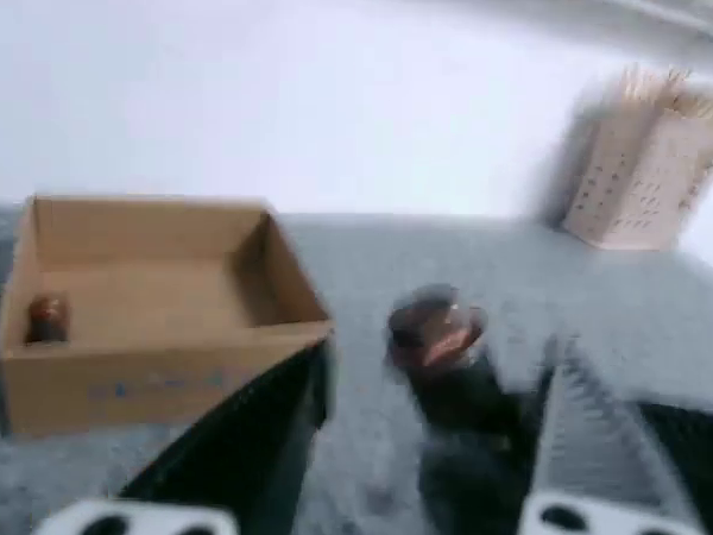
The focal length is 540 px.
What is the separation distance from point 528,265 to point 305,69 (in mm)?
303

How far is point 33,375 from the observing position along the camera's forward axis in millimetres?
263

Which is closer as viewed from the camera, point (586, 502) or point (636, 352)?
point (586, 502)

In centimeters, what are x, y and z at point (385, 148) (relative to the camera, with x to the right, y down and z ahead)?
(2.9, -12.1, 54.2)

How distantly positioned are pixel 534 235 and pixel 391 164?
8.32 inches

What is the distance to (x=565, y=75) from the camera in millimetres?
571

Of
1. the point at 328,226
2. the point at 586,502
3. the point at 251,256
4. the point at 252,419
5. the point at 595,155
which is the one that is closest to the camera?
the point at 586,502

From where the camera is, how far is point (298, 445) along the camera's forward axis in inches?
3.95

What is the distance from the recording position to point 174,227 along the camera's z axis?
0.418 m

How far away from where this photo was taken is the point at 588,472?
0.078 metres

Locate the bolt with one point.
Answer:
(433,325)

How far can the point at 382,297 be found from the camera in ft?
1.514

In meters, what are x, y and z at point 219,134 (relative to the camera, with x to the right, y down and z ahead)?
(-0.122, -0.118, 0.479)

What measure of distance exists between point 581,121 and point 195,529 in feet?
2.126

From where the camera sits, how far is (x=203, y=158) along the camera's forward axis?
1.601 ft

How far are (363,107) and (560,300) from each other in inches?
10.50

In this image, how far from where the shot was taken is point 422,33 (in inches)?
19.18

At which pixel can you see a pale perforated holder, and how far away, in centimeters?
(639, 163), 58.5 centimeters

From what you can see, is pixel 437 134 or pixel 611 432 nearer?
pixel 611 432
